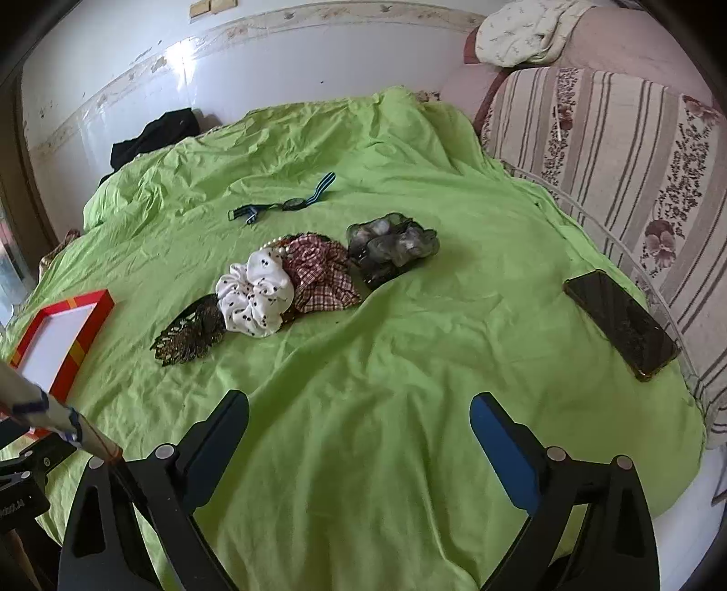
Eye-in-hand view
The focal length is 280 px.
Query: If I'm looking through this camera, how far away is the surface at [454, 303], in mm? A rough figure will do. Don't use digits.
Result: Two hundred sixty-three millimetres.
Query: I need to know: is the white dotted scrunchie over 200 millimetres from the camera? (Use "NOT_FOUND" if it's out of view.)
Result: Yes.
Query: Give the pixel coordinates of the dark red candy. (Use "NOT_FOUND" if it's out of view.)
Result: NOT_FOUND
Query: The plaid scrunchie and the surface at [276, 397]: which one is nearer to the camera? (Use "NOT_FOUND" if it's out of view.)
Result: The surface at [276, 397].
